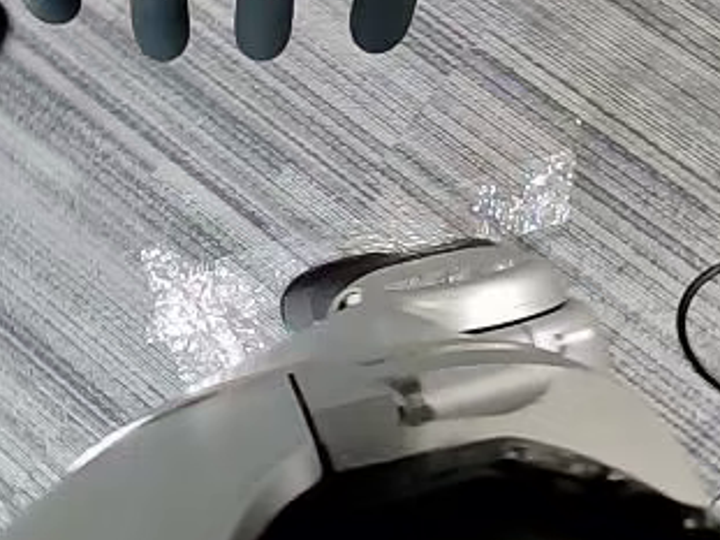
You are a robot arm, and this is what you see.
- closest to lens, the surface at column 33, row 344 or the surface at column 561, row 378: the surface at column 561, row 378
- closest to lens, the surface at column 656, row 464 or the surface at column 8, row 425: the surface at column 656, row 464
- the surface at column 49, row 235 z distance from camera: 23 inches
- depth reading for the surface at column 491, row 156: 23 inches
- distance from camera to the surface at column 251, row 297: 23 inches
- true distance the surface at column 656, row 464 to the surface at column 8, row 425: 22 inches
